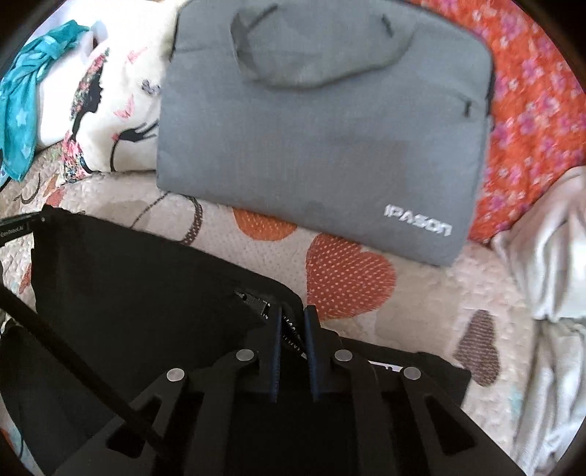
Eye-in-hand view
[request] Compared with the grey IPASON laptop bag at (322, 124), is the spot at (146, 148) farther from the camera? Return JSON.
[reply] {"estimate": true}
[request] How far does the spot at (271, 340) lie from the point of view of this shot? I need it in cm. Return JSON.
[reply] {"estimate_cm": 8.6}
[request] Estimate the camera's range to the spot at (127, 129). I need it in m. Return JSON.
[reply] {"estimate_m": 0.231}
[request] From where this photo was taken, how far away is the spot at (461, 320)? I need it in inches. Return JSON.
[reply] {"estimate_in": 6.4}
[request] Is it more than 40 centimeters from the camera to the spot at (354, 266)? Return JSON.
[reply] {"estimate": false}
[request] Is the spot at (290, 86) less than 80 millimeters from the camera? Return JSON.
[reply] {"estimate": false}
